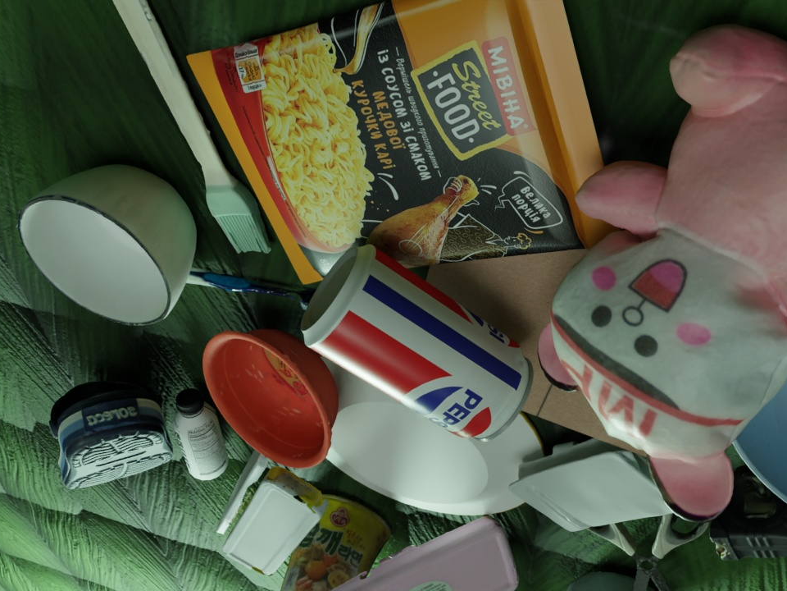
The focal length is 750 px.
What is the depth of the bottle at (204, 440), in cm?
72.7
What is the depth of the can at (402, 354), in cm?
45.8
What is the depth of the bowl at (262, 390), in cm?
60.7
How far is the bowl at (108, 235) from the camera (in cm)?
53.2
